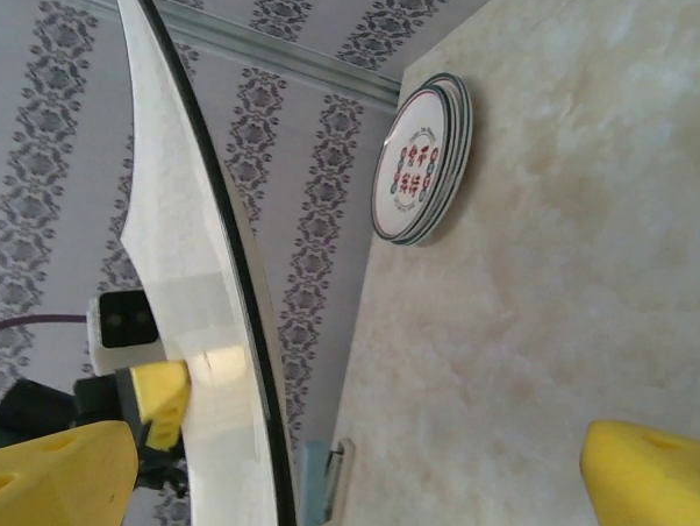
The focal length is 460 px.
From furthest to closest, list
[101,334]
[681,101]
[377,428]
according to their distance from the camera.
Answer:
1. [377,428]
2. [101,334]
3. [681,101]

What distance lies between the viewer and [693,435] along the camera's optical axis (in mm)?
226

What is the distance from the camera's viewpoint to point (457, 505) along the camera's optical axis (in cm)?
38.8

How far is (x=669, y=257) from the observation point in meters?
0.26

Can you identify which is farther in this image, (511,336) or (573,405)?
(511,336)

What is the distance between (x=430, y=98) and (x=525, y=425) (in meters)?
0.36

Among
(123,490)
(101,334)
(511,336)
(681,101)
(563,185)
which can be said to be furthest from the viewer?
(511,336)

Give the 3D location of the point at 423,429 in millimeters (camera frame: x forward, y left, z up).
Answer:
(464, -76, -171)

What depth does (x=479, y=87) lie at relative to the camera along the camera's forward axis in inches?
19.29

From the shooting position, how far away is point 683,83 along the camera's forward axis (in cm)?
26.9

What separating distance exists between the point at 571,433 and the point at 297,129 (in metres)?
0.59

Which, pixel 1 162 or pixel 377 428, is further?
pixel 1 162

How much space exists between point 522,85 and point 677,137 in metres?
0.18

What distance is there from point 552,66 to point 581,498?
33.1 cm

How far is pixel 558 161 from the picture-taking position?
0.36m

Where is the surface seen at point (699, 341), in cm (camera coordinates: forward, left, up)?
(23.2, -18.2, -4.1)

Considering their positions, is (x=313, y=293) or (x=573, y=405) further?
(x=313, y=293)

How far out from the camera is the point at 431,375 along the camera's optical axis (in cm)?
47.0

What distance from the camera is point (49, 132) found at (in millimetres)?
624

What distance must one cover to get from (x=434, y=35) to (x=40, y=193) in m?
0.57

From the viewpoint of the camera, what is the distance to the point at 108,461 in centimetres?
8.4

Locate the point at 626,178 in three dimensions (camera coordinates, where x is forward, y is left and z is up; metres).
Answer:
(0.294, -0.180, 0.055)

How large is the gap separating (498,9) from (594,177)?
267 millimetres
